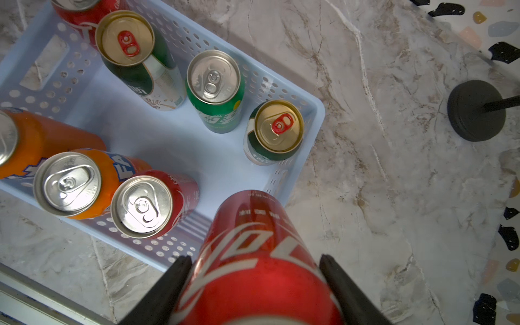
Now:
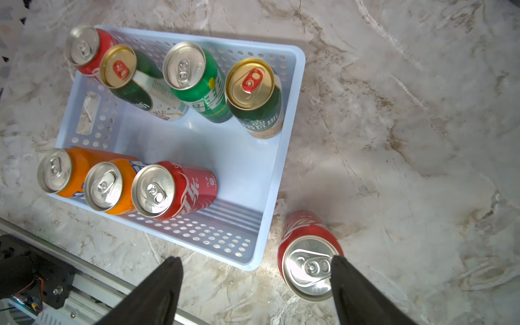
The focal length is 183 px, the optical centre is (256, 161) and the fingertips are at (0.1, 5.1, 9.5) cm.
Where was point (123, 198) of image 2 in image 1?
[96, 204]
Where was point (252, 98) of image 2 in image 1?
[278, 141]
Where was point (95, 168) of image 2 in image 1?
[60, 156]
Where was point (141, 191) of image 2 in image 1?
[124, 202]
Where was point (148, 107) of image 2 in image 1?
[143, 94]
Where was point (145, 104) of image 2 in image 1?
[143, 90]
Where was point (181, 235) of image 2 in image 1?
[153, 253]
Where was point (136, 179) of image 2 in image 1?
[123, 188]
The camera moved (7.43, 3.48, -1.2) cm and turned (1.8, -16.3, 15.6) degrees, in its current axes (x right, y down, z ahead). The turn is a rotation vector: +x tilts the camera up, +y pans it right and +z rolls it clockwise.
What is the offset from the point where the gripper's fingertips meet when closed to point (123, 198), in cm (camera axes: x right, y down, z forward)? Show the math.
Match in image 1: (96, 204)
Lens distortion: small
Without the rotation = (96, 204) rotated by (-1.8, 16.3, -15.6) degrees = (184, 231)
Disparity in x = 184 - 123 = 61 px
Pixels from centre = 184 - 256 = -72 px
Depth = (focal length * move right - pixels from centre * move ahead) / disparity = (183 * 7.43 - (-72) * (-1.2)) / 61 = (1359.69 - 86.4) / 61 = 1273.29 / 61 = 20.9 cm
Right of the camera: about -15.2 cm
Down from the camera: about 3.9 cm
From the fingertips = (right, down, depth) - fingertips = (-15.2, 3.9, 20.9) - (0.1, 5.1, 9.5) = (-15.3, -1.2, 11.4) cm
Between the fingers? no
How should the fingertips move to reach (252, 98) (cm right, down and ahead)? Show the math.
Match in image 1: (278, 141)
Lens distortion: small
Without the rotation = (278, 141) rotated by (-1.8, 16.3, -15.6) degrees = (327, 133)
Disparity in x = 327 - 252 = 75 px
Pixels from centre = 327 - 256 = 71 px
Depth = (focal length * move right - pixels from centre * move ahead) / disparity = (183 * 7.43 - 71 * (-1.2)) / 75 = (1359.69 - (-85.2)) / 75 = 1444.89 / 75 = 19.3 cm
Right of the camera: about -0.4 cm
Down from the camera: about -6.2 cm
From the fingertips = (right, down, depth) - fingertips = (-0.4, -6.2, 19.3) - (0.1, 5.1, 9.5) = (-0.5, -11.3, 9.8) cm
Between the fingers? no
